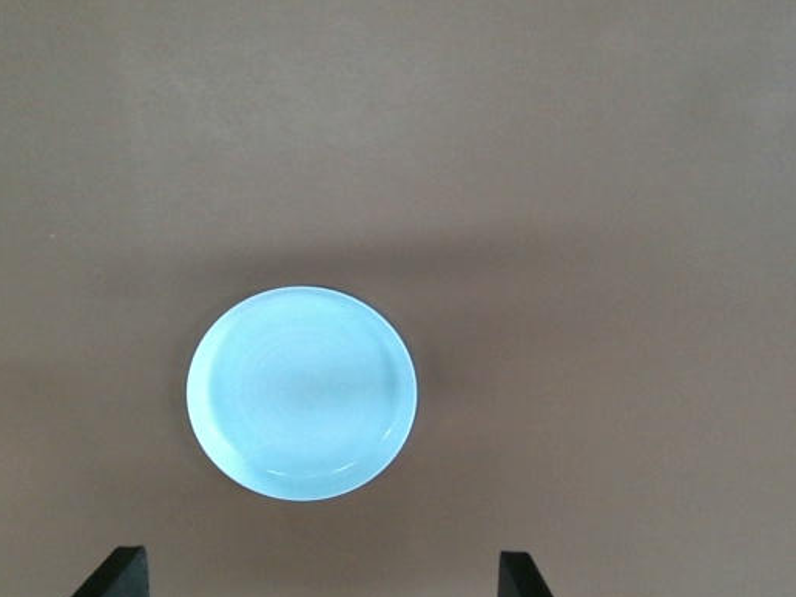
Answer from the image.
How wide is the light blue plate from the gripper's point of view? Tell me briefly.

Best guess: 185 millimeters.

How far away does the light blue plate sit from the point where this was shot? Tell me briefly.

Depth: 496 millimeters.

